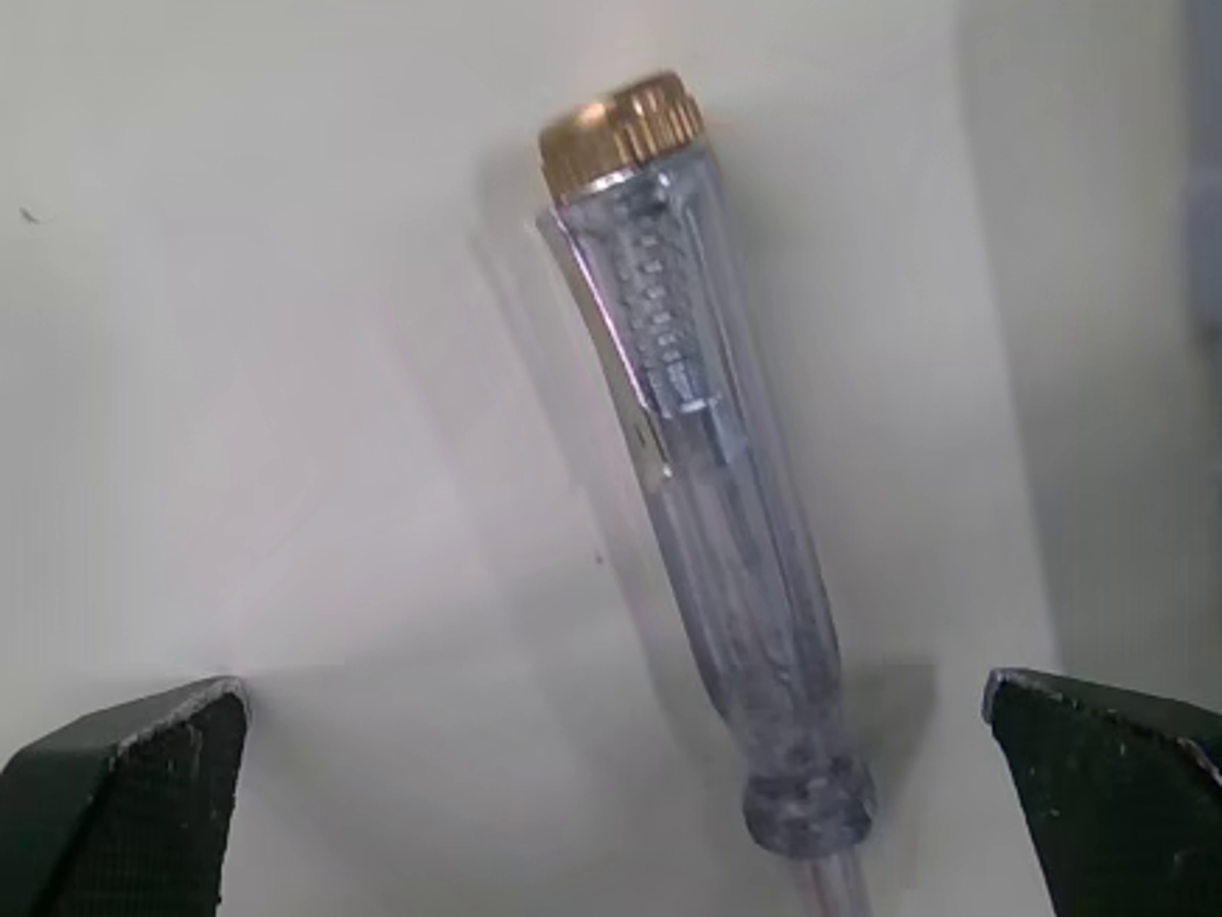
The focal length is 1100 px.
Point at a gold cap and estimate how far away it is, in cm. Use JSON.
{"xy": [646, 121], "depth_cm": 8.0}
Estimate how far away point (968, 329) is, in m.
0.090
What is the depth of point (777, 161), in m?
0.086
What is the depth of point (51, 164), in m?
0.085
